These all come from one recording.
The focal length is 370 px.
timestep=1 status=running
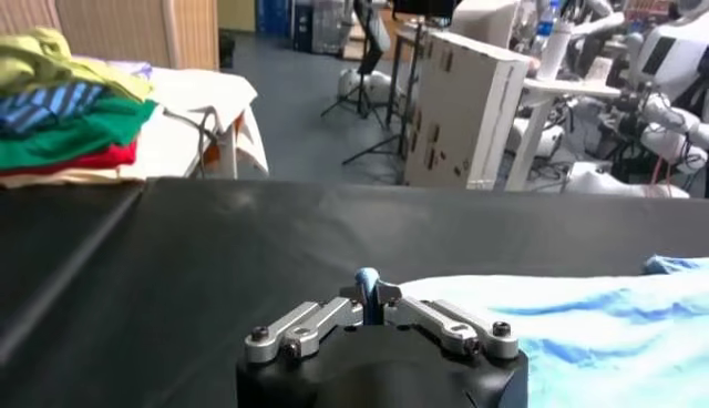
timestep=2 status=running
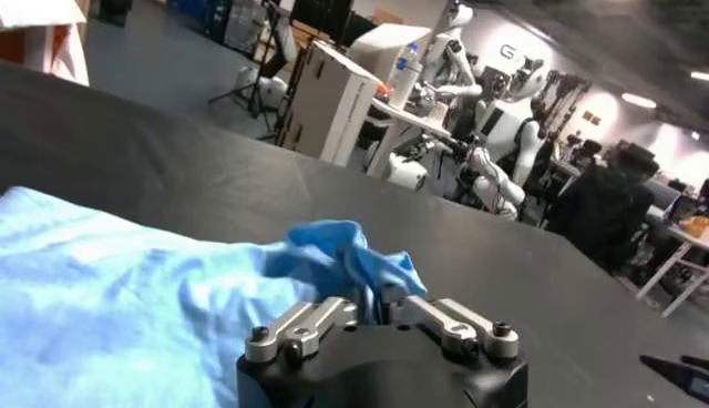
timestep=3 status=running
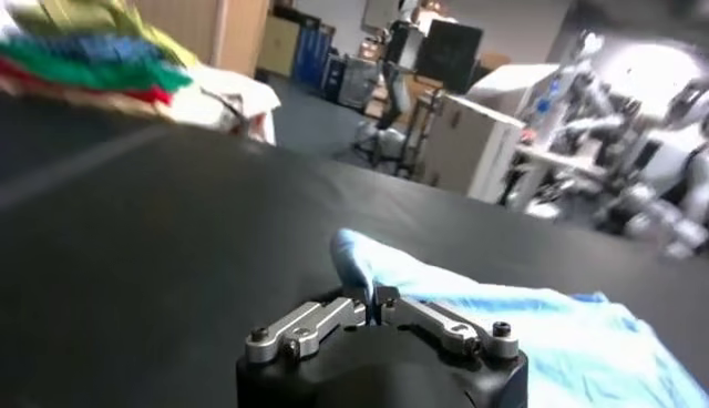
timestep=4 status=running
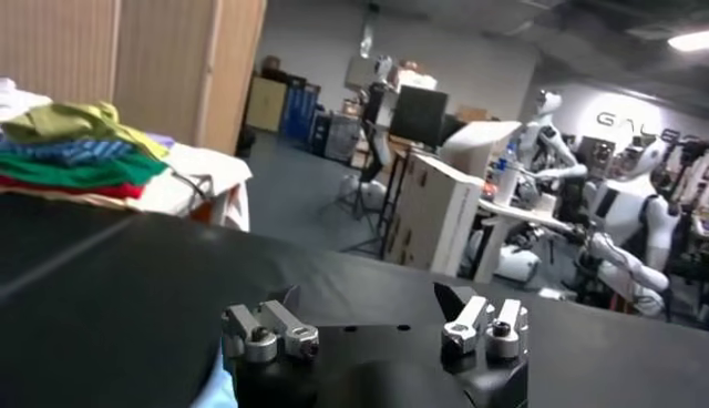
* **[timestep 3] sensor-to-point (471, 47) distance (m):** 2.02
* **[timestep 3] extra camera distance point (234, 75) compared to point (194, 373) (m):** 0.84
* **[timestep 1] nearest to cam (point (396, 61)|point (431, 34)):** point (431, 34)
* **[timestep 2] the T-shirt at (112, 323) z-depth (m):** 0.20
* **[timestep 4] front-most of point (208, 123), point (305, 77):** point (208, 123)
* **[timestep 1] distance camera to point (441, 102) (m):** 1.54
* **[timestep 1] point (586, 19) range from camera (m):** 2.58
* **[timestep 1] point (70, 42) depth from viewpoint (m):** 1.68
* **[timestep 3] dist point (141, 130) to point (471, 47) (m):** 1.97
